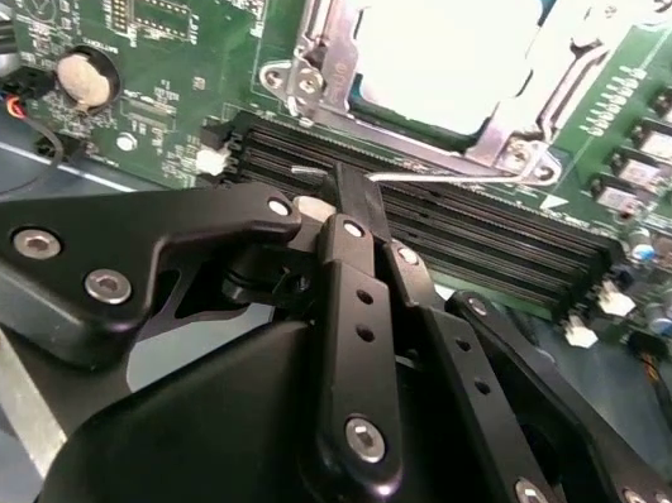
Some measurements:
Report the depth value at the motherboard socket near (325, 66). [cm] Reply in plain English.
The depth is 15.0 cm.

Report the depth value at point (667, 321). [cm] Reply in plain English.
The depth is 18.9 cm.

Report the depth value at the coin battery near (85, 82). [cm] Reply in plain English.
The depth is 17.1 cm.

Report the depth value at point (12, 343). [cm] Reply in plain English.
The depth is 6.7 cm.

